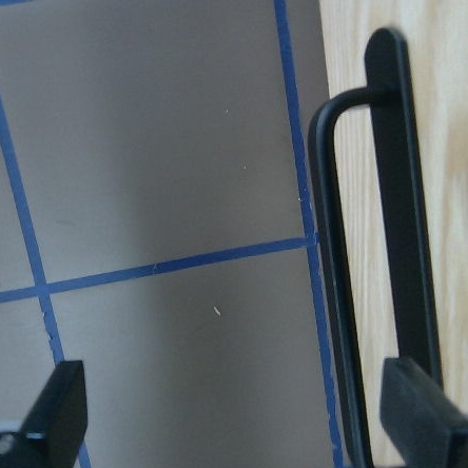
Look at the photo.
**Find: distance between gripper tips and the handle. Tell me briefly.**
It's 13.8 cm.

